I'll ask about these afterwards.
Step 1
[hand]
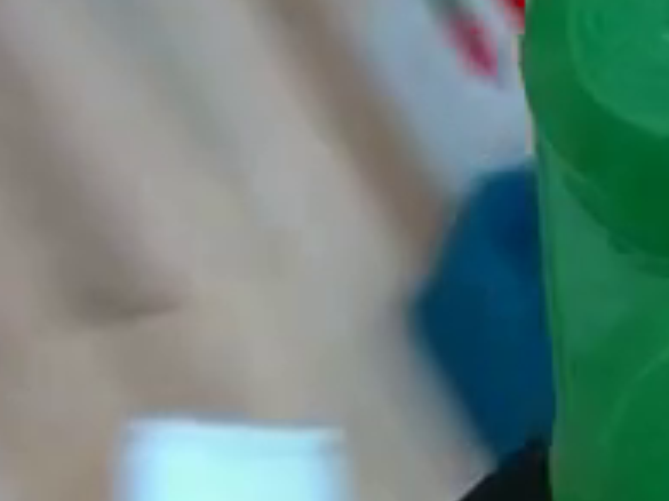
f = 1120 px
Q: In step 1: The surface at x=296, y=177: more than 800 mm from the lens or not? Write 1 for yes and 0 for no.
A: 0
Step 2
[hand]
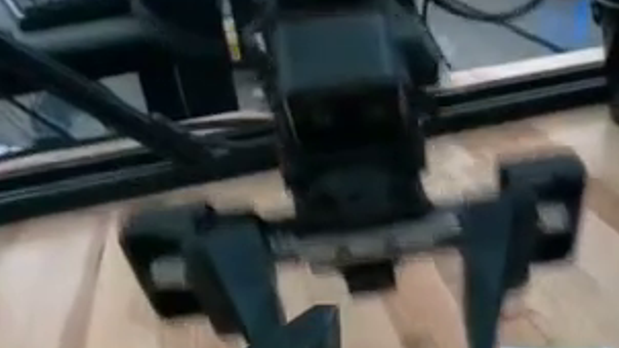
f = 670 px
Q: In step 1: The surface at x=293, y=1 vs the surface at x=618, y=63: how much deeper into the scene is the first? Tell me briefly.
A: It's 427 mm deeper.
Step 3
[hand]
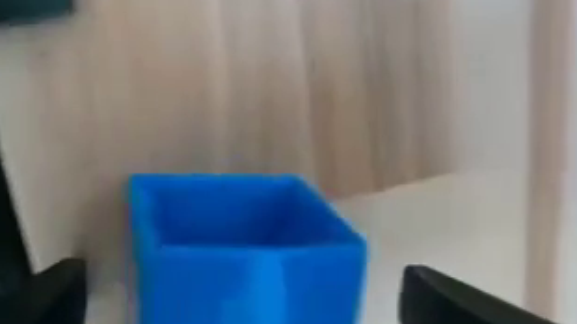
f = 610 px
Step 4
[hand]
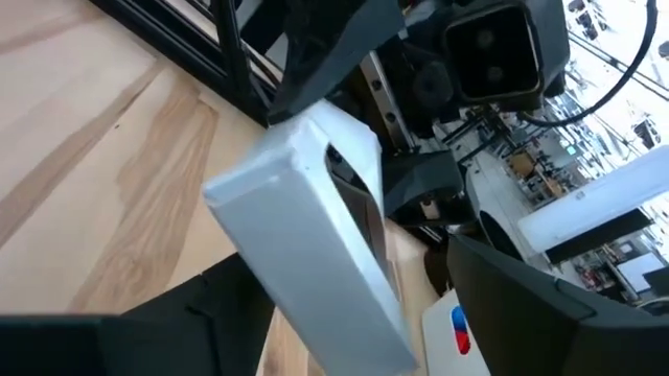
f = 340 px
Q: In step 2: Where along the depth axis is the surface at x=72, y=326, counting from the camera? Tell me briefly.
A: Its depth is about 451 mm.
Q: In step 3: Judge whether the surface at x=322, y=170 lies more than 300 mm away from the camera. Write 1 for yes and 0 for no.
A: 0
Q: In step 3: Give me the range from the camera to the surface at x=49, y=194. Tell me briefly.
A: 99 mm, roughly.
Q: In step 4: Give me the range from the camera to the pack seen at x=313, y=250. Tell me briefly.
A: 64 mm.
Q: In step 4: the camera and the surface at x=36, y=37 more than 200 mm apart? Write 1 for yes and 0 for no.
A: 1
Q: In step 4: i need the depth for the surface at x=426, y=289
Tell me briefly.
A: It's 515 mm away.
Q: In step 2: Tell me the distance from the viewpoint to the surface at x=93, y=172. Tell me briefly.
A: Maybe 645 mm.
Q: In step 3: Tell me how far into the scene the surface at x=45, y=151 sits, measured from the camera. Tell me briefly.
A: 97 mm or so.
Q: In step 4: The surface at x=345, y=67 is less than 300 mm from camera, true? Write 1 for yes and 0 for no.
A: 1
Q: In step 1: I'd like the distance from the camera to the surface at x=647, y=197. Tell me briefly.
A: 84 mm or so.
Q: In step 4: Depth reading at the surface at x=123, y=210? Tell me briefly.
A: Roughly 246 mm.
